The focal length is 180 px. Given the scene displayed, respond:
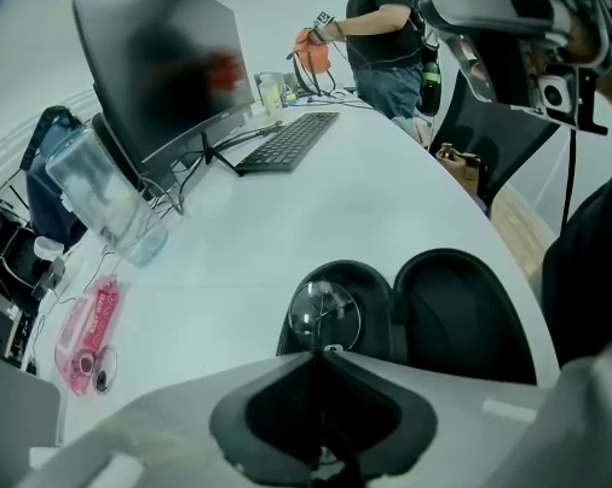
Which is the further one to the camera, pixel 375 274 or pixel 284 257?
pixel 284 257

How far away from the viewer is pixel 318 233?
20.6 cm

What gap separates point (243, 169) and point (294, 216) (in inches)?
7.31

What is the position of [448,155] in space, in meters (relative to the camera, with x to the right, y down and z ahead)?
(0.530, -0.348, 0.551)

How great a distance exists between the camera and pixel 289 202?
0.844 ft

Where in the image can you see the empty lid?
(466, 320)

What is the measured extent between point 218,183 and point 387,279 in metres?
0.365

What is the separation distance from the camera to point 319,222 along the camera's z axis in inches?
8.55

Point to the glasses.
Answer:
[323, 309]

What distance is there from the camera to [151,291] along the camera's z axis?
0.197 metres

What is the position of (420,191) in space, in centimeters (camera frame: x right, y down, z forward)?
(15.8, -7.6, 22.6)

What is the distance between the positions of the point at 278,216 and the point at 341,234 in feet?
0.293

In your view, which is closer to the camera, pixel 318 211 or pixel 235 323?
pixel 235 323

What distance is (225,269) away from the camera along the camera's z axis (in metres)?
0.197

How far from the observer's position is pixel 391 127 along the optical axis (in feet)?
1.392

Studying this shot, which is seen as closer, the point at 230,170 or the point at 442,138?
the point at 230,170

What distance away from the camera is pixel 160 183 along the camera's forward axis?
1.132ft

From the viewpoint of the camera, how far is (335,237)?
19.8 centimetres

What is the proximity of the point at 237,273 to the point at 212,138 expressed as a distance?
563 millimetres
